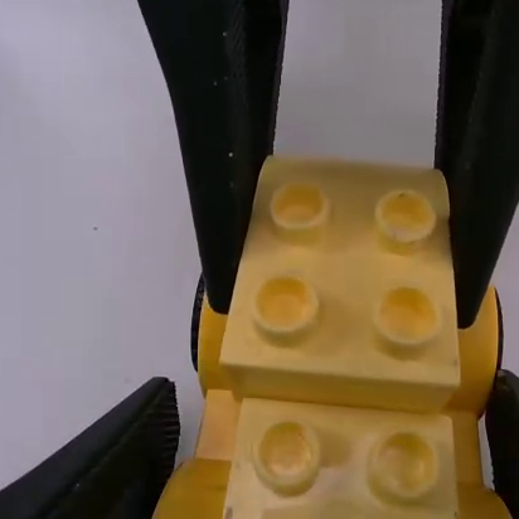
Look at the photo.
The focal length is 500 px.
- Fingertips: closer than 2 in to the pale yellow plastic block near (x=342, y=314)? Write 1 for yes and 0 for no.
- 1
